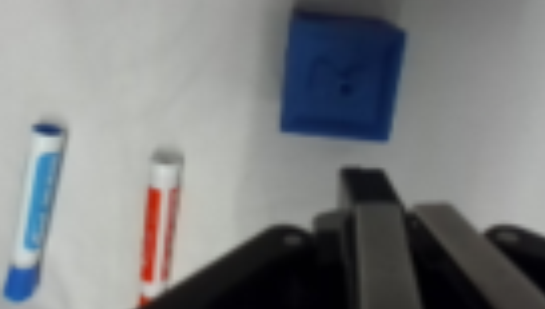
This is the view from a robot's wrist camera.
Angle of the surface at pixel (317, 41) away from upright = 88°
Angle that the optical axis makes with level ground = 71°
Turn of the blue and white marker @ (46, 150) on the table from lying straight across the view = 73°
